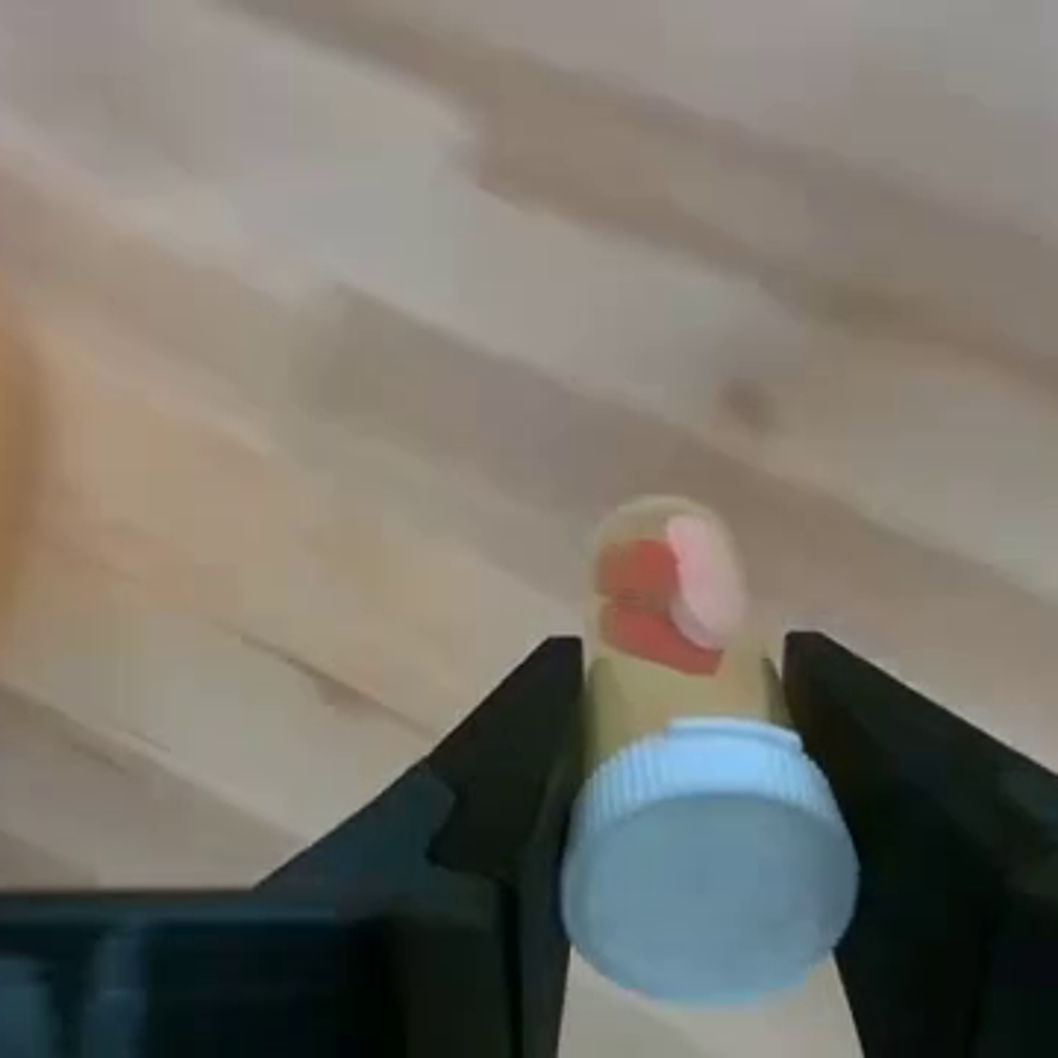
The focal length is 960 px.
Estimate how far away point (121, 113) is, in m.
0.211
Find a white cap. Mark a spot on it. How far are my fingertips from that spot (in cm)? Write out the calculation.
Where the fingertips would meet: pixel (706, 684), depth ≈ 10.9 cm
White cap: pixel (712, 862), depth ≈ 7.9 cm
Ahead = object depth - fingertip depth = 7.9 - 10.9 = -3.0 cm
Right of the fingertips ≈ -0.2 cm
Down from the fingertips ≈ 1.0 cm
Total distance = √(ahead² + right² + down²) = √((-3.0)² + (-0.2)² + 1.0²) = 3.2 cm
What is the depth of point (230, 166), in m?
0.208
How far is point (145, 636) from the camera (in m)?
0.245
